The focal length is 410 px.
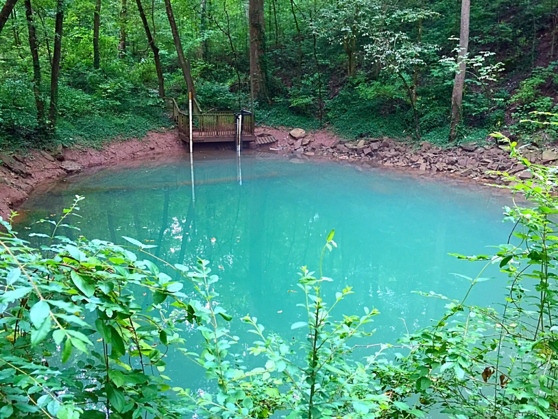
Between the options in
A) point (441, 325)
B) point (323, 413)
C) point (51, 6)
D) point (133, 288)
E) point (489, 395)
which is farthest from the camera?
point (51, 6)

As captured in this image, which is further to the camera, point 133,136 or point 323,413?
point 133,136

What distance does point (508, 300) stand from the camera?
6.53 feet

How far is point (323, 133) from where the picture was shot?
51.6 ft

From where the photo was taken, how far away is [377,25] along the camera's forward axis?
14.3 m

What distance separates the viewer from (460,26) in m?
13.3

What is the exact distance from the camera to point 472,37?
14.0 metres

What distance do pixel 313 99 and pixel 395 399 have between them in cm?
1560

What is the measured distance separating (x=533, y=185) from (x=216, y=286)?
472cm

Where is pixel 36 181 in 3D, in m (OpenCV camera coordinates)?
(-6.04, -0.68, 10.25)

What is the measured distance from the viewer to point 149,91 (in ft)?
53.0

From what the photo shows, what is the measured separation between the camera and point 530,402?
1560 millimetres

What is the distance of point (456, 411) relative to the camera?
1.79 m

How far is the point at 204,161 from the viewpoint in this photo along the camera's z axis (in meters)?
13.7

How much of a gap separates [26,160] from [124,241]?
5.18 meters

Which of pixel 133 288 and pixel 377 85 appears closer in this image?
pixel 133 288

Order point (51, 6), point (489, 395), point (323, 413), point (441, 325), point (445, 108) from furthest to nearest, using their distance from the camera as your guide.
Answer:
point (445, 108), point (51, 6), point (489, 395), point (441, 325), point (323, 413)

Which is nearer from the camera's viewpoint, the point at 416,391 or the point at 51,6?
the point at 416,391

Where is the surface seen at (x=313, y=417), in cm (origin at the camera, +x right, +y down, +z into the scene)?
(11, 70, 138)

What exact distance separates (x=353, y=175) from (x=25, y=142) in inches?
357

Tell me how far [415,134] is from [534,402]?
1311 centimetres

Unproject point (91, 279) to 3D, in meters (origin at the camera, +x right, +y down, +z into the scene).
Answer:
(-0.53, 0.20, 1.16)

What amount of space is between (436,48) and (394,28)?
9.06ft
